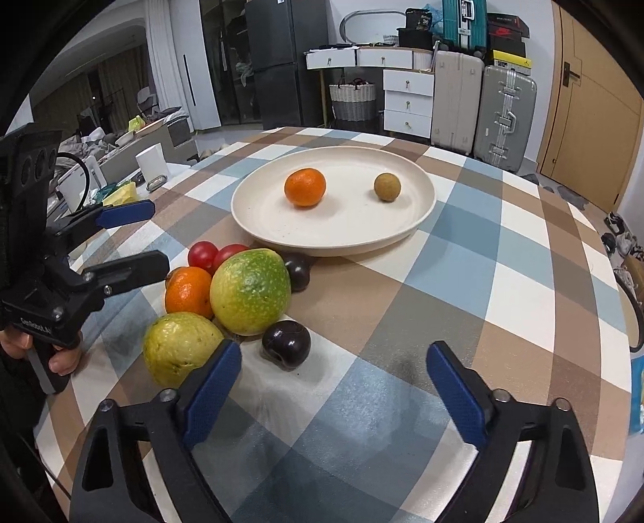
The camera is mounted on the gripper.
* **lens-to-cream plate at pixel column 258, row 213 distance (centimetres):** 23.6
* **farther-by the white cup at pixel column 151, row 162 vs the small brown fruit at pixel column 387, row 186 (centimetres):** 31.5
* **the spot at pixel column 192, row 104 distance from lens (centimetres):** 223.1
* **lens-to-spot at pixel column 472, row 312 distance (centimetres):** 14.9
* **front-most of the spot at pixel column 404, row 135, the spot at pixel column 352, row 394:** spot at pixel column 352, row 394
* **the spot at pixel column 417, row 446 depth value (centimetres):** 10.0
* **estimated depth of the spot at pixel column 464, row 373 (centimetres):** 7.9
